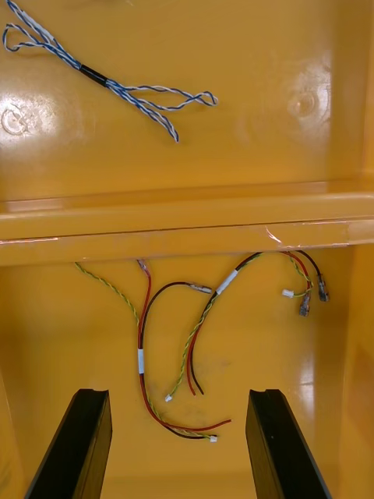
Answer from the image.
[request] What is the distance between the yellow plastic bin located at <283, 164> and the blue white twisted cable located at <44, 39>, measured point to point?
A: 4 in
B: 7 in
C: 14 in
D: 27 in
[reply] B: 7 in
